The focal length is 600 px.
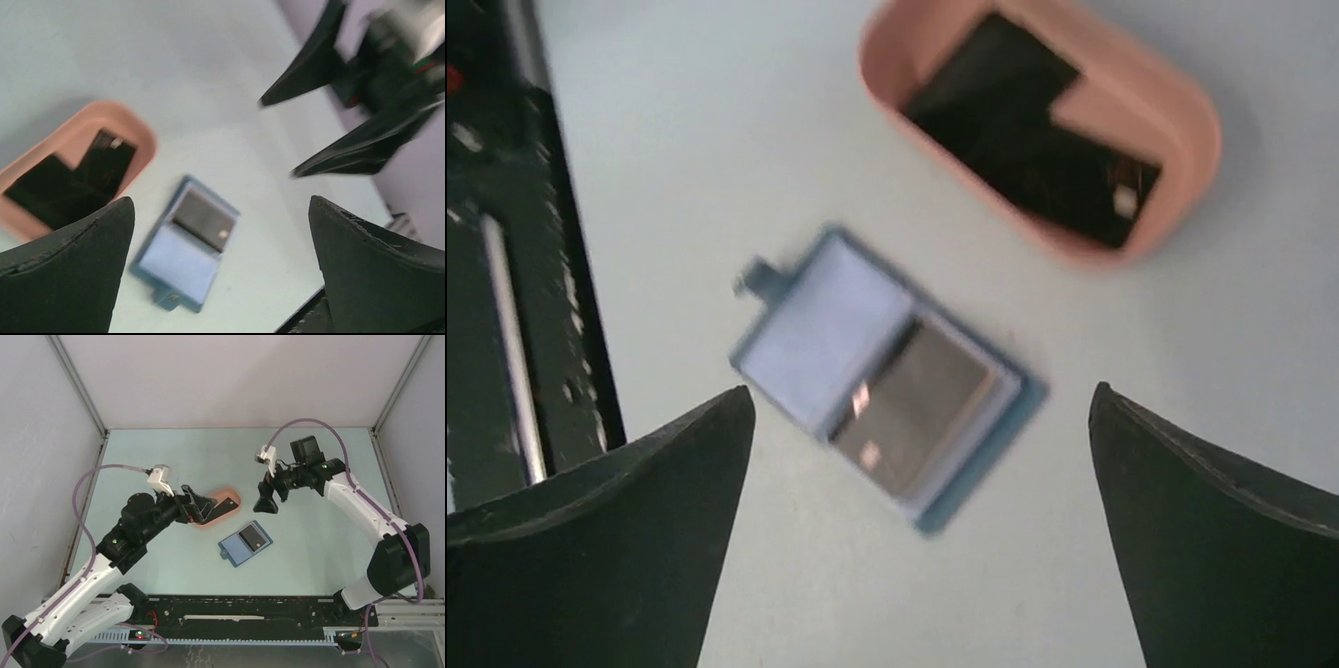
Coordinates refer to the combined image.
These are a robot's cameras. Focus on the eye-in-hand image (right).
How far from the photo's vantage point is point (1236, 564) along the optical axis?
0.076m

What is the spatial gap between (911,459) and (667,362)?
171 millimetres

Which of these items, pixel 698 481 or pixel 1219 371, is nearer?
pixel 698 481

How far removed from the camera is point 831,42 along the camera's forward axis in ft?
1.218

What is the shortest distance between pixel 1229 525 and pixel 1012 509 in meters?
0.250

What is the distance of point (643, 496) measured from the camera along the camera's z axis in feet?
0.299

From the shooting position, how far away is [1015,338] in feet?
1.065

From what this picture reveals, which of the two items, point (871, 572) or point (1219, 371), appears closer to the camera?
point (1219, 371)

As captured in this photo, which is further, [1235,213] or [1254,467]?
[1235,213]

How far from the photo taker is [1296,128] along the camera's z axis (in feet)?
0.966

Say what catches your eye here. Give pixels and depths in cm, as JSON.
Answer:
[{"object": "pink tray", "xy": [1194, 127], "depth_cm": 28.9}, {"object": "card holder", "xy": [882, 398], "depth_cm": 32.9}]

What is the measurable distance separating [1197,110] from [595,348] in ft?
1.242

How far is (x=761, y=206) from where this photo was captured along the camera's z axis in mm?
374

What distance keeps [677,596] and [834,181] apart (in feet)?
0.959

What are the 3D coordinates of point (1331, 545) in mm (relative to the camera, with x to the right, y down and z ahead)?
(45, 22, 58)

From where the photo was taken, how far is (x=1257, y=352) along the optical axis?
0.953 ft

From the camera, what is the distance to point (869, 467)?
1.062ft

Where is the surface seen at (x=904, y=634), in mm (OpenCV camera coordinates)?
(7, 164, 327)
